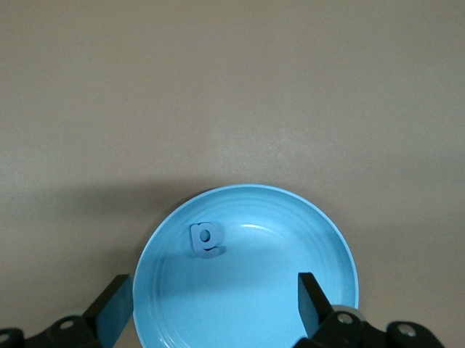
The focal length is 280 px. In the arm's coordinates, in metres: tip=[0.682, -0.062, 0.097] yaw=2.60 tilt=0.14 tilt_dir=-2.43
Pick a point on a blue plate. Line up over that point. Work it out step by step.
Blue plate: pixel (215, 282)
Where the gripper would land: (216, 242)
Offset right in the picture ≈ -0.001 m
Offset up in the picture ≈ -0.038 m
Picture right, in the arm's axes = (cos(yaw), sin(yaw)) = (cos(2.60), sin(2.60)) = (-0.857, 0.516)
Picture up, in the arm's axes = (-sin(yaw), cos(yaw)) = (-0.516, -0.857)
Move = offset right * picture right + offset up * picture up = -0.001 * (-0.857, 0.516) + (-0.038) * (-0.516, -0.857) = (0.020, 0.032) m
Goal = tip + move = (0.682, -0.062) + (0.020, 0.032) = (0.702, -0.030) m
Distance to move = sqrt(0.020^2 + 0.032^2) = 0.038 m
Lined up before the move (within 0.02 m)? 0.038 >= 0.02, so no
